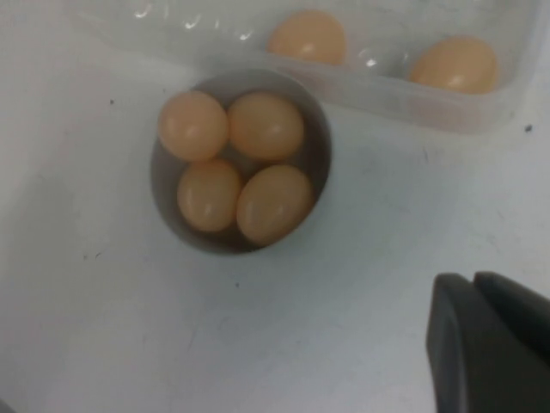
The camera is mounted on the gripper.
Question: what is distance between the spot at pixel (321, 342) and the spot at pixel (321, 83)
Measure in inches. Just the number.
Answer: 7

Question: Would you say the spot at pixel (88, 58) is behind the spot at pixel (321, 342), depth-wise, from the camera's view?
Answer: Yes

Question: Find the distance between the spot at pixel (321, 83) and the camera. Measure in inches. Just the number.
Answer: 13

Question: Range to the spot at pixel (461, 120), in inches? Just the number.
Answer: 12

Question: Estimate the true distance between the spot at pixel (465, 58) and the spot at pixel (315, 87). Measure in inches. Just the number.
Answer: 4

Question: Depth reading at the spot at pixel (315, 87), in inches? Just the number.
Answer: 14

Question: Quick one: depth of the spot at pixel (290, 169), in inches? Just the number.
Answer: 13

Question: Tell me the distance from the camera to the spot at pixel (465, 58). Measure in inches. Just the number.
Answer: 11

